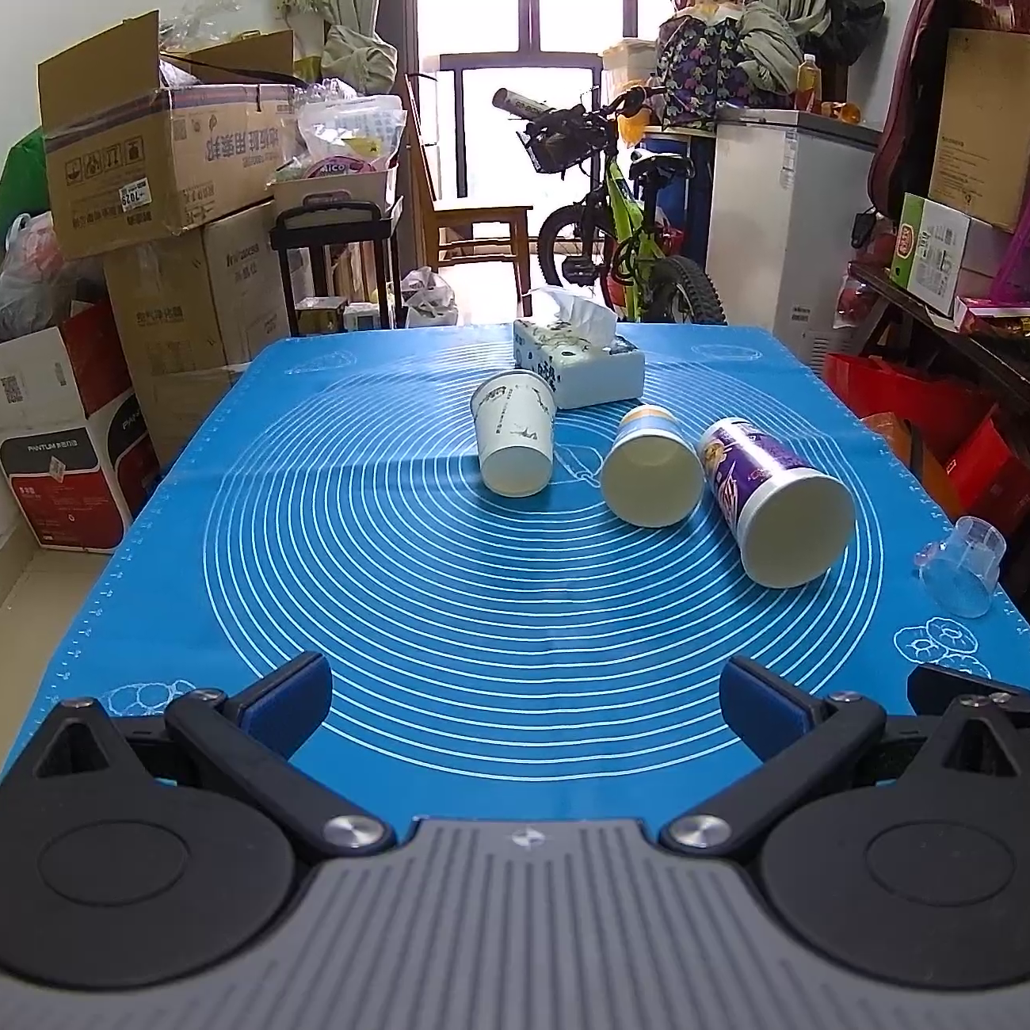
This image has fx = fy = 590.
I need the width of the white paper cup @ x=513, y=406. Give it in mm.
55 mm
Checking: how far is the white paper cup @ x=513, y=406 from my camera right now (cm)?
42.7 cm
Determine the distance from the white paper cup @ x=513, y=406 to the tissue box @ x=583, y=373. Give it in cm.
13.0 cm
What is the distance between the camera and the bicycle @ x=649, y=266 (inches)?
43.3 in
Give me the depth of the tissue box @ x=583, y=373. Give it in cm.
52.9 cm
